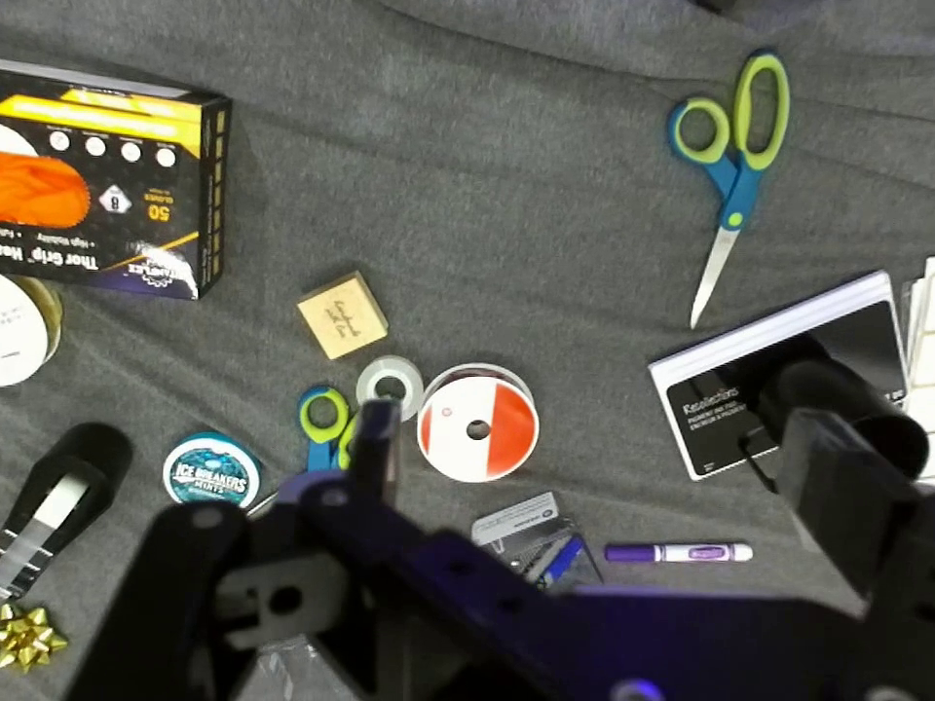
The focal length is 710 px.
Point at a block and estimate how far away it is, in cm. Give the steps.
Location: (345, 315)
Edge pixels: (326, 285), (360, 348)
Size in the image = √((360 − 326)² + (348 − 285)²) = 72 px
Real size ≈ 5.4 cm
Depth = focal length × real size / size in the image = 710 × 5.4 / 72 = 53.3 cm
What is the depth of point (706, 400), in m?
0.594
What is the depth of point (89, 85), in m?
0.432
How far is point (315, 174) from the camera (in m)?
0.511
